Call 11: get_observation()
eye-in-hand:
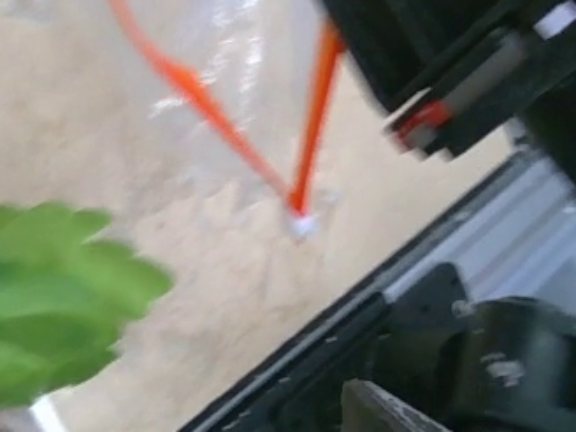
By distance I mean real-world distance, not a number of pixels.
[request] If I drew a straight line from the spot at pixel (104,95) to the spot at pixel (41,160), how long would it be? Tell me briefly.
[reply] 2.1 inches
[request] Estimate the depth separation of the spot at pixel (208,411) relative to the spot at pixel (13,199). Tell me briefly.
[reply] The gap is 2.9 inches.
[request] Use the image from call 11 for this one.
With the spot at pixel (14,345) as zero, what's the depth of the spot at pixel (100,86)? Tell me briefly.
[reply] 6.2 inches farther.
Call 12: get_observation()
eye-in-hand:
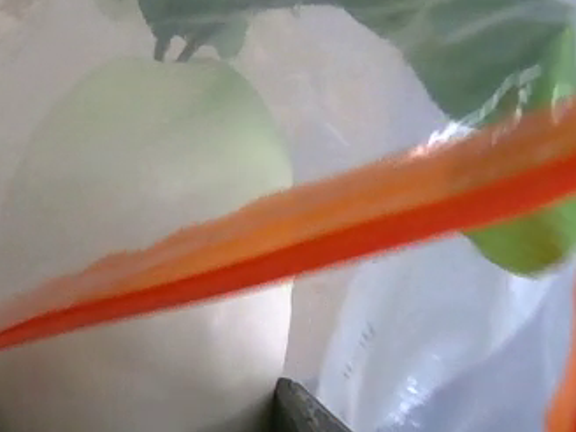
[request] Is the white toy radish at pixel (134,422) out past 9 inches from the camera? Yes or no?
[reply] no
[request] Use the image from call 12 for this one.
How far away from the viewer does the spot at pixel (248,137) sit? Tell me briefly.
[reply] 5.0 inches or so.
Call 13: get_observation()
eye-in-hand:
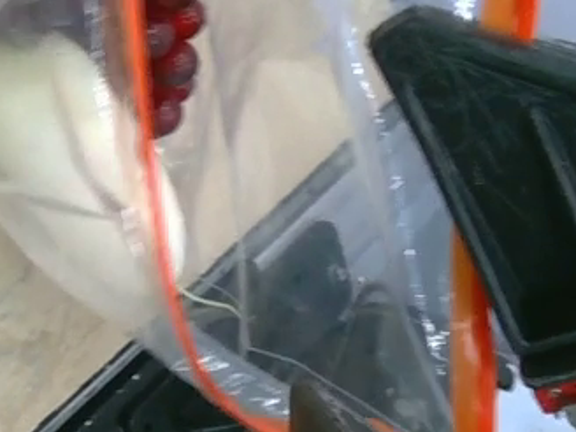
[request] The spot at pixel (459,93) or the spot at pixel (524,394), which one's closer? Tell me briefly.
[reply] The spot at pixel (459,93), by the look of it.
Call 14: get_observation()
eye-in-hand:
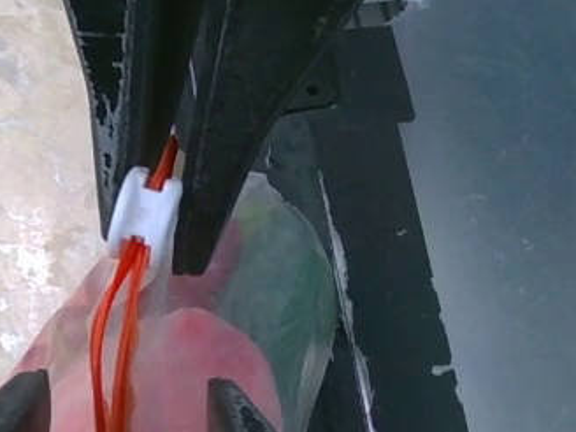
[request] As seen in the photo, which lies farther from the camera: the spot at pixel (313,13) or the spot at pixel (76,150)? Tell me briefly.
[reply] The farther one is the spot at pixel (76,150).
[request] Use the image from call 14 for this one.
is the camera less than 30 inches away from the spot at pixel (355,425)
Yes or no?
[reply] yes
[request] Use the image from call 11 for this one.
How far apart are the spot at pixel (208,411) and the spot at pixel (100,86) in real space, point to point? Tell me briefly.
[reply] Straight line: 7.8 inches.
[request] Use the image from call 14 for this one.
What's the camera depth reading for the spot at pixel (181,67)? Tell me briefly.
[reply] That's 4.4 inches.
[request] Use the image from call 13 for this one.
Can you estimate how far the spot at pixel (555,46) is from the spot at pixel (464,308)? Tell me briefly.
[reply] Estimated: 2.4 inches.
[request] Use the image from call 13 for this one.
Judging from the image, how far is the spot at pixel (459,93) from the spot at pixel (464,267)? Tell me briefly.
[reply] I get 1.6 inches.
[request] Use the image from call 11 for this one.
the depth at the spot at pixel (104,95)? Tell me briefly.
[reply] Roughly 16.3 inches.
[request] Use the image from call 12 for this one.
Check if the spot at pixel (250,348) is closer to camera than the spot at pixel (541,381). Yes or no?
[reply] yes
